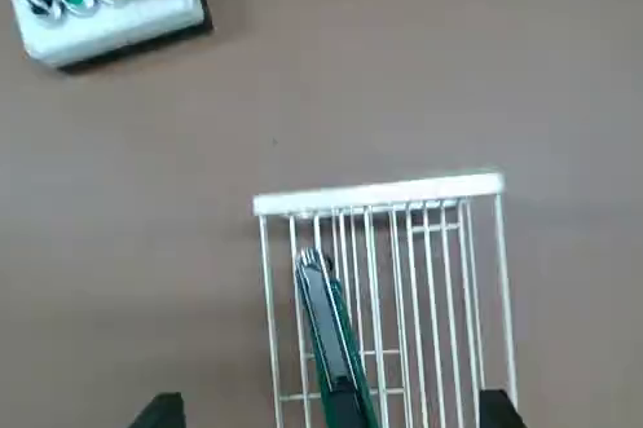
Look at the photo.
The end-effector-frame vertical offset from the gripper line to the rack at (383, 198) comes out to 46 millimeters up.
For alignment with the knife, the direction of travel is left.
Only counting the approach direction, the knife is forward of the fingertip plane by 257 millimeters.
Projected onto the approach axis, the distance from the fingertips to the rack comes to 199 millimeters.
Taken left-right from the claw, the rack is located 21 millimeters to the right.
